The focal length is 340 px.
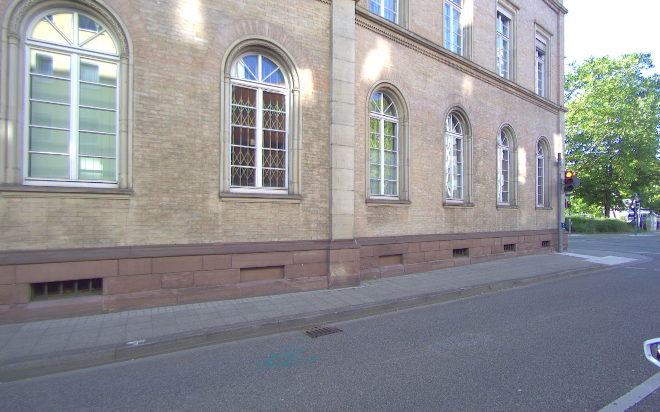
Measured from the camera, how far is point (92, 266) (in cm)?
503

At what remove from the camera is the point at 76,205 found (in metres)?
4.98

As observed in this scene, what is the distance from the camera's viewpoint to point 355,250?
7.41 m

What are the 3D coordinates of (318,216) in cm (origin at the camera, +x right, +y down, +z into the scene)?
(-28, 16, 687)

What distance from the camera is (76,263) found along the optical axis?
4.93 metres

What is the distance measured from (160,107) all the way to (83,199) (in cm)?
178

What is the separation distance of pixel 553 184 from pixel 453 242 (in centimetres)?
778

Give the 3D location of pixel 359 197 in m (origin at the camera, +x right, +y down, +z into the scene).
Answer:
(0.62, -0.25, 7.78)

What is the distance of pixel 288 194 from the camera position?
6530 mm

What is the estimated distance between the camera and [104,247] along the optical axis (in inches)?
203

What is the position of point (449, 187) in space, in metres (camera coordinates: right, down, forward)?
(3.58, -0.61, 10.34)

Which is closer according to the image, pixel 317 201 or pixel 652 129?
pixel 317 201

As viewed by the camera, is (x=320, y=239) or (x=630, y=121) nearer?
(x=320, y=239)

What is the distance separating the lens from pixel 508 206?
12.0m

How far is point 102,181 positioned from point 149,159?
0.76 meters

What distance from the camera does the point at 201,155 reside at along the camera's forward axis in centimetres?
580

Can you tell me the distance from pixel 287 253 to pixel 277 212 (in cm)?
78

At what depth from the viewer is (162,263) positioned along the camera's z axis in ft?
17.9

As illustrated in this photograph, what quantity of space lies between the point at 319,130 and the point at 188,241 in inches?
127

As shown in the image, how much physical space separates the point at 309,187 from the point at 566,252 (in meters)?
11.6

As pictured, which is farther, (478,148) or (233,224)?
(478,148)

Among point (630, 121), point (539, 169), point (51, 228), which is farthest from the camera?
point (630, 121)

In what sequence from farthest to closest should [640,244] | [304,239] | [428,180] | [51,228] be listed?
[640,244], [428,180], [304,239], [51,228]
